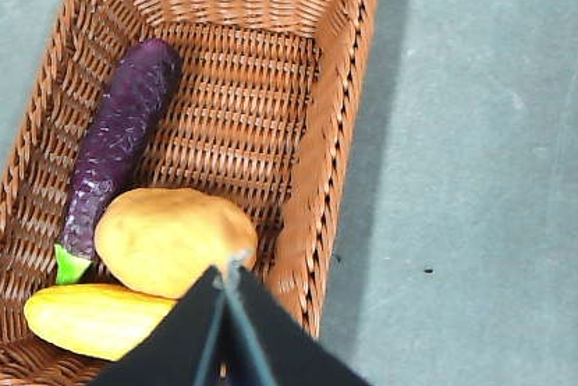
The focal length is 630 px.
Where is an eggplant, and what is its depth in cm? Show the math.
Position in the image: (114, 155)
Opposite edges: (62, 248), (164, 41)
Span in the image = √((164 − 62)² + (248 − 41)²) = 231 px
Physical span ≈ 14.0 cm
Depth = focal length × physical span / span in the image = 630 × 14.0 / 231 = 38.2 cm
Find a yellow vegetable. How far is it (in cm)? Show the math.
Position in the image: (95, 318)
Opposite edges: (87, 356), (105, 284)
Span in the image = √((105 − 87)² + (356 − 284)²) = 74 px
Physical span ≈ 3.9 cm
Depth = focal length × physical span / span in the image = 630 × 3.9 / 74 = 33.2 cm
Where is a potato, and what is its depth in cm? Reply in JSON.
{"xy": [174, 240], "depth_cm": 32.5}
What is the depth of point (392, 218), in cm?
38.6
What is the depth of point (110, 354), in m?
0.338
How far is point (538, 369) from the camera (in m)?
0.347
